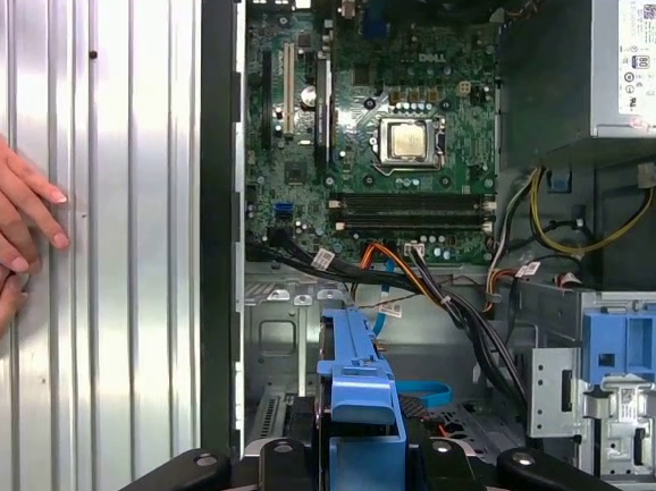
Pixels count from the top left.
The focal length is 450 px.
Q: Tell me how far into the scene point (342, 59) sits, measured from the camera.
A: ~0.441 metres
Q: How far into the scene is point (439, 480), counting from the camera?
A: ~0.097 metres
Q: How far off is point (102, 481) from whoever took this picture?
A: ~0.454 metres
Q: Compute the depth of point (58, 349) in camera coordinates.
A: ~0.450 metres
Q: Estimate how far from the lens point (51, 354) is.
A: ~0.450 metres
